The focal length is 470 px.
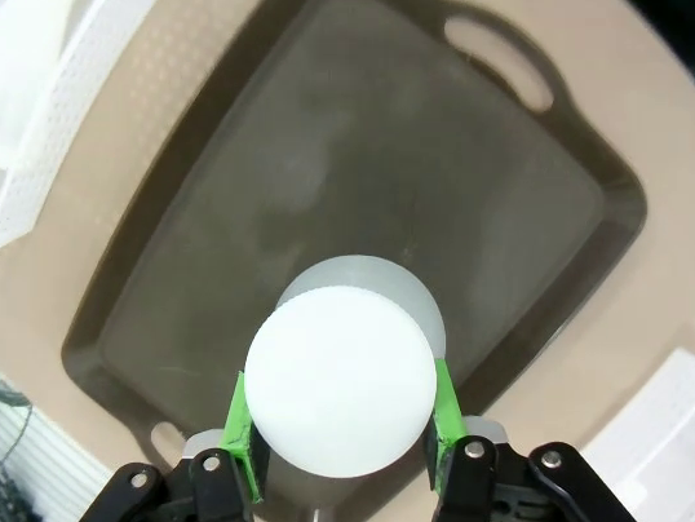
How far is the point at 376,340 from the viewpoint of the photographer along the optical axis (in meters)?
0.119

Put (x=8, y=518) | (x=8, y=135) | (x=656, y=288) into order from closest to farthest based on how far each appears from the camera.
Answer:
(x=8, y=135), (x=656, y=288), (x=8, y=518)

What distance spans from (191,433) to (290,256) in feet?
0.602

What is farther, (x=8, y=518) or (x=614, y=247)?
(x=8, y=518)

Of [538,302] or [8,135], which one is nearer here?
[8,135]

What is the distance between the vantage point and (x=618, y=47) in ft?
0.886

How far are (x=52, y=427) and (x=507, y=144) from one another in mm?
678

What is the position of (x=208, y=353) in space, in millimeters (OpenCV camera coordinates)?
(-108, 71, 349)

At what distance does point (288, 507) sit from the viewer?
1.239 ft

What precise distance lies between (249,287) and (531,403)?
0.237 m

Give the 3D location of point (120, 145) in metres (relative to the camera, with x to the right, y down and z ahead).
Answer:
(-0.168, -0.088, 0.316)

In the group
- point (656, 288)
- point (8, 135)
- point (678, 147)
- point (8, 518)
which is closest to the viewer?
point (8, 135)

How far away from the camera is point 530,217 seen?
1.000 feet

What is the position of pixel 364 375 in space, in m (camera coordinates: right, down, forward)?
(0.005, 0.029, 0.118)

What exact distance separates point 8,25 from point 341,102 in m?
0.249

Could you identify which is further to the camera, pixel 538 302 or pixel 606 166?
pixel 538 302

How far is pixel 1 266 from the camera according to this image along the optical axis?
1.150 ft

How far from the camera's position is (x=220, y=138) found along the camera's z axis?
1.008 feet

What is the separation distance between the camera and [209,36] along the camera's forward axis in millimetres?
292

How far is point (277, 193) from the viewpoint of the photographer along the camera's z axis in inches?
12.38

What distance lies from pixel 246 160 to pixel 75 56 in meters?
0.137

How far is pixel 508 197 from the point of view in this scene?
303 mm
